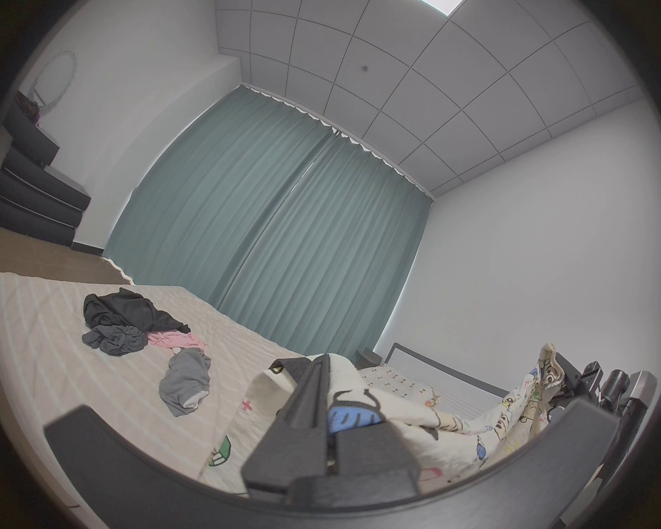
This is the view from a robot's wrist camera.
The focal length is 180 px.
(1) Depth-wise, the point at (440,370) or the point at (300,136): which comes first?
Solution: The point at (440,370)
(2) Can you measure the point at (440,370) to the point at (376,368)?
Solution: Approximately 0.55 metres
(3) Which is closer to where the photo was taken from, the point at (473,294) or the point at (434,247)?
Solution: The point at (473,294)
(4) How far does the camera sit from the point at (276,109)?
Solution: Approximately 1.83 metres
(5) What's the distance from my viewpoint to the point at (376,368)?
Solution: Approximately 1.37 metres
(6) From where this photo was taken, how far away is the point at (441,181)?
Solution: Approximately 1.98 metres
